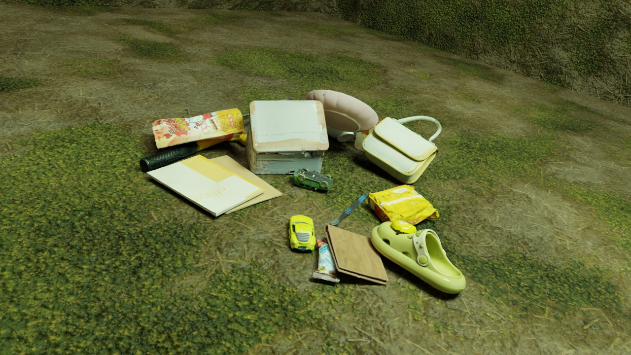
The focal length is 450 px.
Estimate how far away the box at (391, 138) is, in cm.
123.9
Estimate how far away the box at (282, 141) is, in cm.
106.7
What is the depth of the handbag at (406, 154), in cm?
113.5
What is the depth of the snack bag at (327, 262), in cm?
78.3
